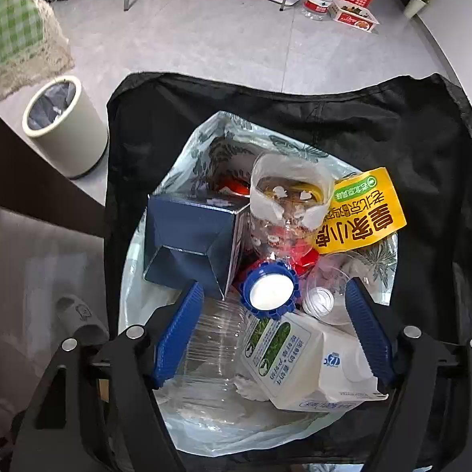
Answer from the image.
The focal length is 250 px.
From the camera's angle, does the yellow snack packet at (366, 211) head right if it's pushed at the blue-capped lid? no
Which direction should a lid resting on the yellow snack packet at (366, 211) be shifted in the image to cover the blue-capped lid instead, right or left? left
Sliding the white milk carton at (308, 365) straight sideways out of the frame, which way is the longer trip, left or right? left
